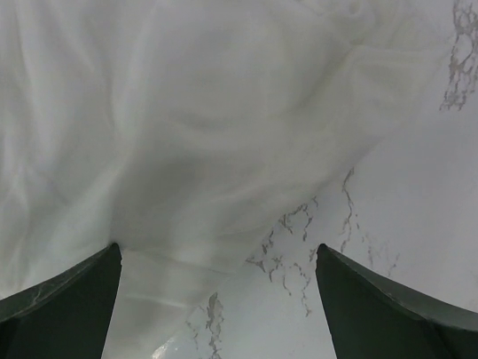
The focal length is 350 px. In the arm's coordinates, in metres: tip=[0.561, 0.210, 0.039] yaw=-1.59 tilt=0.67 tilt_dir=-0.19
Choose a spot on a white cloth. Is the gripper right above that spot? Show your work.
White cloth: at (159, 123)
Going straight down, the gripper lands at: (214, 248)
Offset right in the picture ≈ -0.023 m
Offset up in the picture ≈ 0.055 m
Picture right, in the arm's axes = (cos(yaw), sin(yaw)) = (cos(-1.59), sin(-1.59)) = (-0.019, -1.000)
Picture up, in the arm's axes = (-sin(yaw), cos(yaw)) = (1.000, -0.019)
Move = offset right × picture right + offset up × picture up = -0.023 × (-0.019, -1.000) + 0.055 × (1.000, -0.019) = (0.055, 0.022) m
Target = tip + move = (0.561, 0.210) + (0.055, 0.022) = (0.616, 0.232) m
Distance to move = √(0.055² + 0.022²) = 0.059 m
Lined up (within 0.02 m)? 0.059 ≥ 0.02, so no
